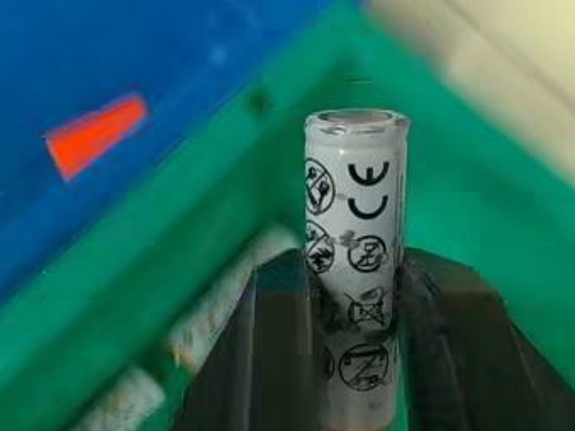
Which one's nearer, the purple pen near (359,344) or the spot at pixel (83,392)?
Not in this picture
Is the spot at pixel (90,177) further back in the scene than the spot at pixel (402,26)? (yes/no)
No
